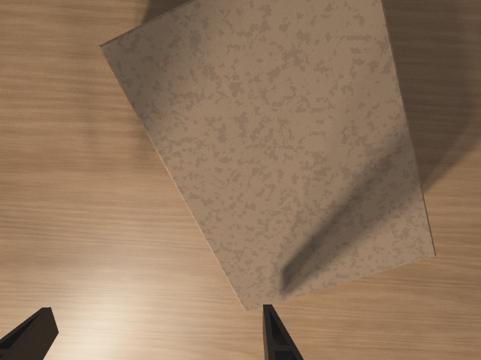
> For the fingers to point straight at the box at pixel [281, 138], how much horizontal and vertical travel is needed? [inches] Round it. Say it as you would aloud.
right: two inches, then up: three inches
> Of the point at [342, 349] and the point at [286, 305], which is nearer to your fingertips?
the point at [286, 305]
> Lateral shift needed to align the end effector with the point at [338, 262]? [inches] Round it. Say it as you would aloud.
right: three inches
